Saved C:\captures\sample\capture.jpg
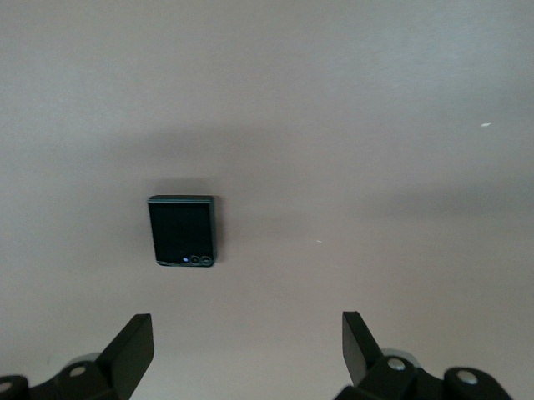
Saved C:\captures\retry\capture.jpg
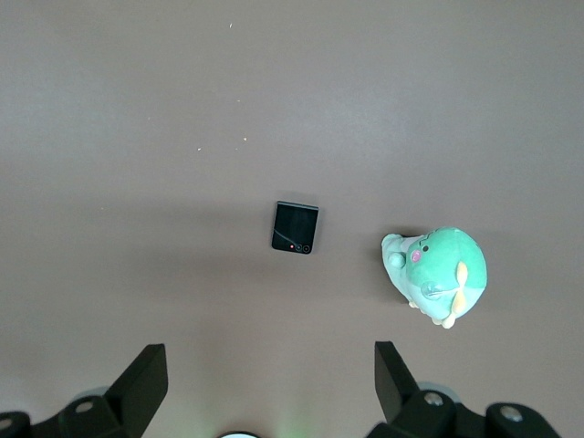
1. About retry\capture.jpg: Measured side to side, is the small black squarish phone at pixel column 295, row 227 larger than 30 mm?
Yes.
